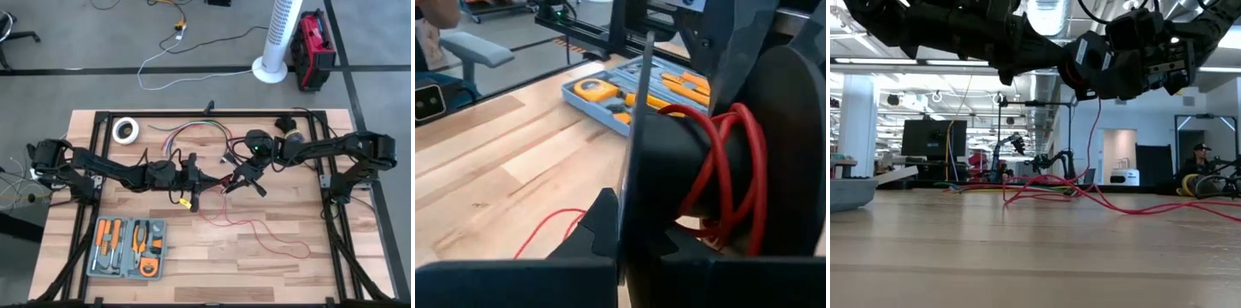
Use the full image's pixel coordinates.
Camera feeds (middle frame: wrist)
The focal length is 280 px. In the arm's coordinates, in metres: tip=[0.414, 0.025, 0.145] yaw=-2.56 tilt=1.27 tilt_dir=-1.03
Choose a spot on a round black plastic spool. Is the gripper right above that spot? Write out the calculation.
Round black plastic spool: pixel (787, 146)
Spot straight below the gripper: (619, 200)
Gap right in the picture ≈ 0.042 m
Gap up in the picture ≈ -0.009 m (as if seen from straight overhead; perspective puts the point's pixel above the landing spot)
Picture right, in the arm's axes = (cos(yaw), sin(yaw)) = (cos(-2.56), sin(-2.56)) = (-0.836, -0.549)
Picture up, in the arm's axes = (-sin(yaw), cos(yaw)) = (0.549, -0.836)
Move = gap right × picture right + gap up × picture up = 0.042 × (-0.836, -0.549) + (-0.009) × (0.549, -0.836) = (-0.040, -0.016) m
Goal = tip + move = (0.414, 0.025) + (-0.040, -0.016) = (0.374, 0.009) m
Distance to move = √((-0.040)² + (-0.016)²) = 0.043 m
Lined up (within 0.02 m)? 0.043 ≥ 0.02, so no
